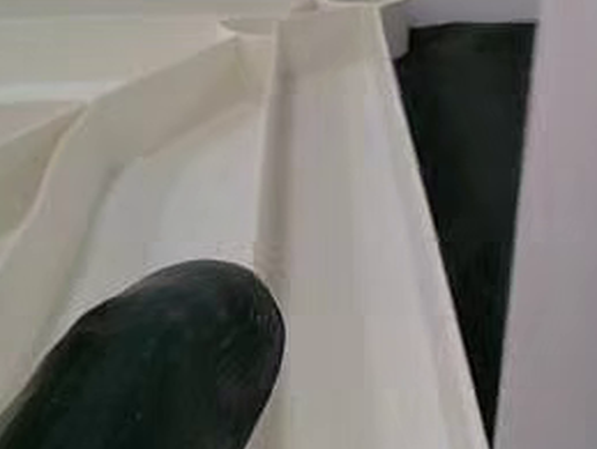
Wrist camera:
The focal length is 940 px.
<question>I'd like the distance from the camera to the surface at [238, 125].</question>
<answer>37.8 cm</answer>
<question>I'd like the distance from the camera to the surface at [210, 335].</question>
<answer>8.2 cm</answer>
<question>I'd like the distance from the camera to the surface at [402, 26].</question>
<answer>47.7 cm</answer>
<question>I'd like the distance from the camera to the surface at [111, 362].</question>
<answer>7.5 cm</answer>
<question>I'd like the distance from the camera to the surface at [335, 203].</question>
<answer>30.6 cm</answer>
